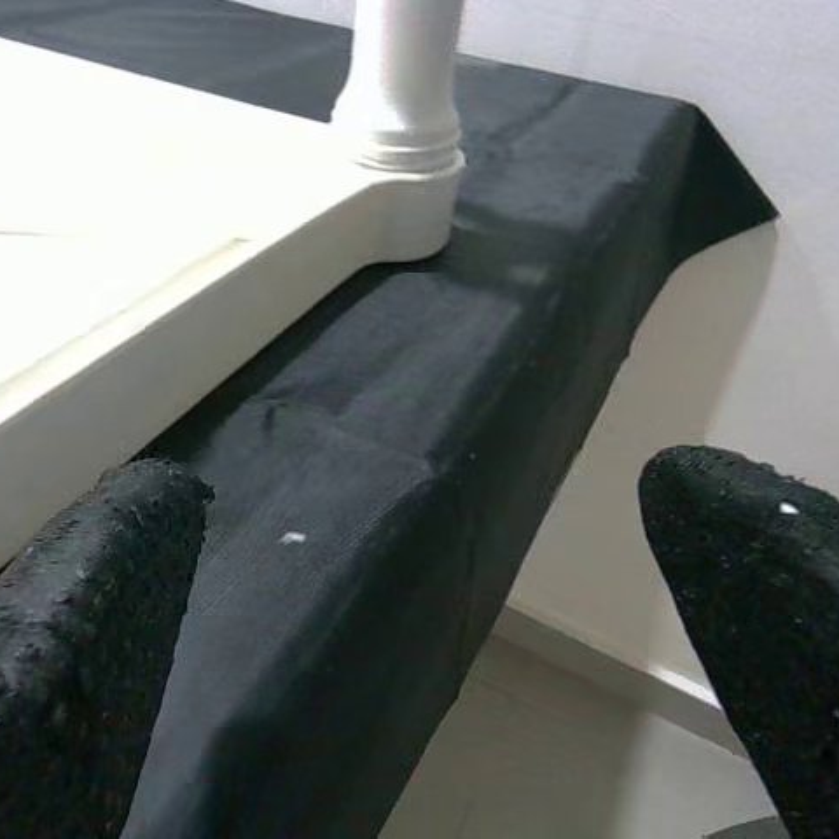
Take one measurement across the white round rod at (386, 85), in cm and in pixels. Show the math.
Physical size ≈ 3.6 cm
Opposite edges: (346, 84), (452, 87)
Size in the image = √((452 - 346)² + (87 - 84)²) = 106 px
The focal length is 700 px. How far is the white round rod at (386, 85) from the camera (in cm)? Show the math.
Depth = focal length × physical size / size in the image = 700 × 3.6 / 106 = 23.8 cm
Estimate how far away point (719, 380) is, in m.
0.59
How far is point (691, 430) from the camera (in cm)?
63.2
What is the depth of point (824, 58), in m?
0.44
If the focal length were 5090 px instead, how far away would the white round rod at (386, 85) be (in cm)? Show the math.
Depth = focal length × physical size / size in the image = 5090 × 3.6 / 106 = 172.9 cm
